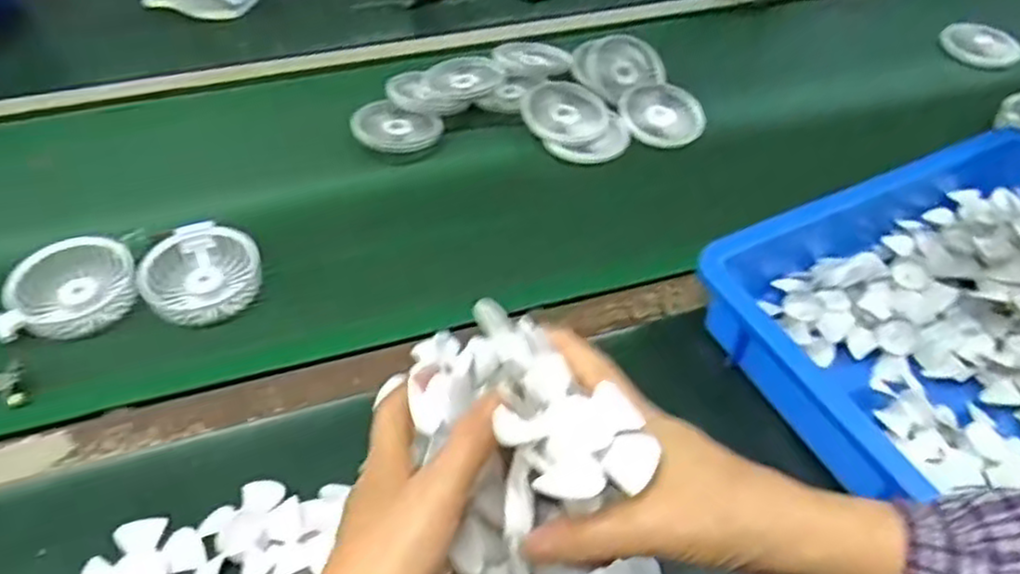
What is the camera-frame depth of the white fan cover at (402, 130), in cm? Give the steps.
Edges: (352, 115), (436, 143)
Physical span across the view ≈ 9.2 cm
Span in the image = √((436 − 352)² + (143 − 115)²) = 89 px
Focal length ≈ 730 px
Depth = focal length × physical span ÷ span in the image = 730 × 9.2 ÷ 89 = 75.5 cm
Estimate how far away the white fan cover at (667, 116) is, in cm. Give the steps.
Edges: (620, 116), (705, 116)
Physical span across the view ≈ 9.3 cm
Span in the image = 705 − 620 = 85 px
Depth = focal length × physical span ÷ span in the image = 730 × 9.3 ÷ 85 = 79.9 cm
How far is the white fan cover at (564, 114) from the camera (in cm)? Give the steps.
Edges: (520, 112), (609, 112)
Physical span across the view ≈ 9.4 cm
Span in the image = 609 − 520 = 89 px
Depth = focal length × physical span ÷ span in the image = 730 × 9.4 ÷ 89 = 77.1 cm
